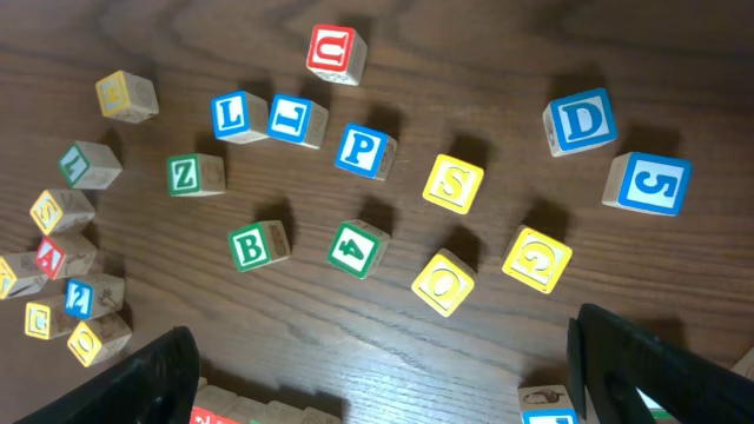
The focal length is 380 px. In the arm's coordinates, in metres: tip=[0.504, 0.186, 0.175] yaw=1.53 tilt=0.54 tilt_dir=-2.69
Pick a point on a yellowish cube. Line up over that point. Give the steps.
Yellowish cube: pixel (443, 283)
Where the gripper would land: (439, 277)
Offset right in the image ≈ 0.002 m
Offset up in the image ≈ -0.004 m
Image right, in the arm's axes = (cos(yaw), sin(yaw)) = (cos(1.53), sin(1.53)) = (0.041, 0.999)
Image up, in the arm's axes = (-sin(yaw), cos(yaw)) = (-0.999, 0.041)
Move = offset right × image right + offset up × image up = 0.002 × (0.041, 0.999) + (-0.004) × (-0.999, 0.041) = (0.004, 0.002) m
Goal = tip + move = (0.504, 0.186) + (0.004, 0.002) = (0.508, 0.188) m
Length of the move = √(0.004² + 0.002²) = 0.004 m
Lined up before the move (within 0.02 m)? 0.004 < 0.02, so yes
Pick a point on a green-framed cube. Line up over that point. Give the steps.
Green-framed cube: pixel (362, 240)
Where the gripper would land: (439, 277)
Offset right in the image ≈ -0.051 m
Offset up in the image ≈ 0.021 m
Image right, in the arm's axes = (cos(yaw), sin(yaw)) = (cos(1.53), sin(1.53)) = (0.041, 0.999)
Image up, in the arm's axes = (-sin(yaw), cos(yaw)) = (-0.999, 0.041)
Move = offset right × image right + offset up × image up = -0.051 × (0.041, 0.999) + 0.021 × (-0.999, 0.041) = (-0.023, -0.050) m
Goal = tip + move = (0.504, 0.186) + (-0.023, -0.050) = (0.481, 0.136) m
Length of the move = √((-0.023)² + (-0.050)²) = 0.055 m
Lined up before the move (within 0.02 m)? 0.055 ≥ 0.02, so no
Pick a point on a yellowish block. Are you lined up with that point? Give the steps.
Yellowish block: pixel (100, 336)
Where the gripper would land: (439, 277)
Offset right in the image ≈ -0.286 m
Offset up in the image ≈ -0.065 m
Image right, in the arm's axes = (cos(yaw), sin(yaw)) = (cos(1.53), sin(1.53)) = (0.041, 0.999)
Image up, in the arm's axes = (-sin(yaw), cos(yaw)) = (-0.999, 0.041)
Move = offset right × image right + offset up × image up = -0.286 × (0.041, 0.999) + (-0.065) × (-0.999, 0.041) = (0.053, -0.288) m
Goal = tip + move = (0.504, 0.186) + (0.053, -0.288) = (0.557, -0.102) m
Length of the move = √(0.053² + (-0.288)²) = 0.293 m
Lined up (within 0.02 m)? 0.293 ≥ 0.02, so no
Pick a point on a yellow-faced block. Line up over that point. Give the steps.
Yellow-faced block: pixel (537, 258)
Where the gripper would land: (439, 277)
Offset right in the image ≈ 0.057 m
Offset up in the image ≈ 0.013 m
Image right, in the arm's axes = (cos(yaw), sin(yaw)) = (cos(1.53), sin(1.53)) = (0.041, 0.999)
Image up, in the arm's axes = (-sin(yaw), cos(yaw)) = (-0.999, 0.041)
Move = offset right × image right + offset up × image up = 0.057 × (0.041, 0.999) + 0.013 × (-0.999, 0.041) = (-0.011, 0.057) m
Goal = tip + move = (0.504, 0.186) + (-0.011, 0.057) = (0.493, 0.243) m
Length of the move = √((-0.011)² + 0.057²) = 0.058 m
Lined up before the move (within 0.02 m)? 0.058 ≥ 0.02, so no
